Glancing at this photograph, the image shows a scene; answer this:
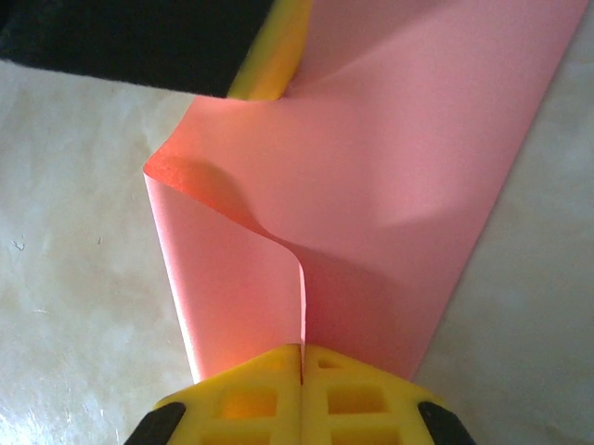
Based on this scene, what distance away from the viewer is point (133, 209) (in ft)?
0.424

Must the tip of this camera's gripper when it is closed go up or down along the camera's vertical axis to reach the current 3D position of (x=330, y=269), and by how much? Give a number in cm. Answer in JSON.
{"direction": "up", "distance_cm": 2.4}

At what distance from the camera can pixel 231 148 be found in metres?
0.111

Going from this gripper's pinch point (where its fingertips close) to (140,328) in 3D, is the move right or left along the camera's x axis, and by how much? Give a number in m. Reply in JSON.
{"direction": "left", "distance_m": 0.053}

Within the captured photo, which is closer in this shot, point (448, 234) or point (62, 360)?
point (448, 234)

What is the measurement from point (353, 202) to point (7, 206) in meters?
0.157

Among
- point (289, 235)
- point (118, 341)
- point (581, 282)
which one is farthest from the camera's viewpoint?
point (118, 341)

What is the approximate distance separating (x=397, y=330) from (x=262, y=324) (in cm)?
3.7

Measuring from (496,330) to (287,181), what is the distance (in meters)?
0.063

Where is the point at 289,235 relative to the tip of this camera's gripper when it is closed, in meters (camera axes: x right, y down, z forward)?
(-0.003, -0.033, 0.008)

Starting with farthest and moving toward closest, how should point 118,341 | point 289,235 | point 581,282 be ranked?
point 118,341 → point 289,235 → point 581,282

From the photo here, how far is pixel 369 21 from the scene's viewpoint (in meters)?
0.099

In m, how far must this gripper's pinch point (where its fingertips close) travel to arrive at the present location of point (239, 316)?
0.023

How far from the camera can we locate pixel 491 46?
87 mm

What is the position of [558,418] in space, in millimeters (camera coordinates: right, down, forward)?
(53, 39, 74)

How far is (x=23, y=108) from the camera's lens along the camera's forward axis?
16.6 cm

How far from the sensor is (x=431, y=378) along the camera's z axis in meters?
0.084

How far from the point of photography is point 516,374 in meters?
0.078

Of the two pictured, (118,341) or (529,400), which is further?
(118,341)

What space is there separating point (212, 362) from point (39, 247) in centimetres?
9.5

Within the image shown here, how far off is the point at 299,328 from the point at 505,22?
3.60 inches

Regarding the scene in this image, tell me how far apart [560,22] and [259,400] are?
0.348 ft

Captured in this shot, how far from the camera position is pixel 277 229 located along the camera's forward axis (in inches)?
4.05

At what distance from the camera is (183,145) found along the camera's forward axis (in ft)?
0.387

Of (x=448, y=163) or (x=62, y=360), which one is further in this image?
(x=62, y=360)

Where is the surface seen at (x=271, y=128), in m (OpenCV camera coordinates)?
(-0.007, -0.029, 0.106)

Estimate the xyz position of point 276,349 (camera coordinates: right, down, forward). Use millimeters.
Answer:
(-5, 29, 87)
